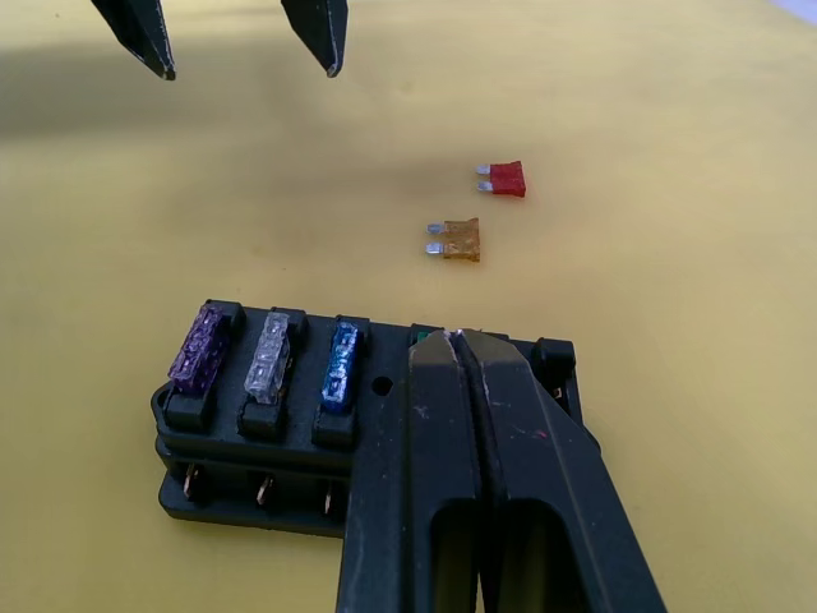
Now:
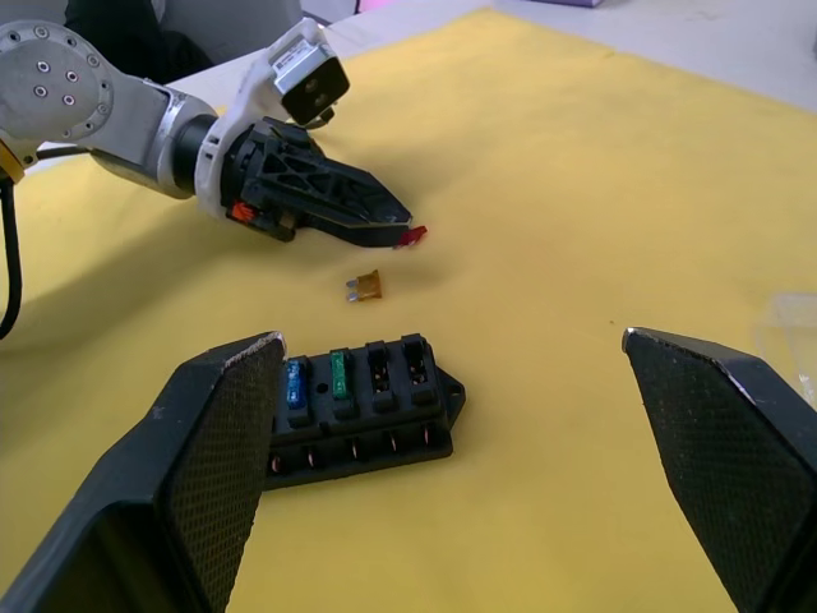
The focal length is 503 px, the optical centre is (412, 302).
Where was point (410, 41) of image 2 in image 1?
out of view
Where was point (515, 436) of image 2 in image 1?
[661, 554]
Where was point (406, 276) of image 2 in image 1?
[517, 242]
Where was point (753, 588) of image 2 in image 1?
on the gripper
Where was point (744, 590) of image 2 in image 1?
on the gripper
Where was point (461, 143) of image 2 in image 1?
[609, 94]
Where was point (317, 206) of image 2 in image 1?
moved
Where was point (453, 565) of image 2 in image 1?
out of view
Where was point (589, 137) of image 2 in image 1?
[778, 139]
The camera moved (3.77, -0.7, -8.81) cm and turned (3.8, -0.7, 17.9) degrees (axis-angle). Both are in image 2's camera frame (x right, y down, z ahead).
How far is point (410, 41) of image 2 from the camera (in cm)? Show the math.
In image 1: out of view, so can't triangulate
Estimated depth ≈ 51.7 cm
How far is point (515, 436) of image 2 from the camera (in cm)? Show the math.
In image 1: (661, 554)
Lens distortion: small
Corrected for the turn = (661, 554) rotated by (-3.8, 0.7, -17.9) degrees = (750, 504)
Parallax in x = 750 − 515 = 235 px
Pixels from centre = 750 − 412 = 338 px
Depth = (focal length × move right − pixels from centre × move ahead) ÷ parallax = (503 × 3.77 − 338 × (-8.81)) ÷ 235 = (1896.31 − (-2977.78)) ÷ 235 = 4874.09 ÷ 235 = 20.7 cm
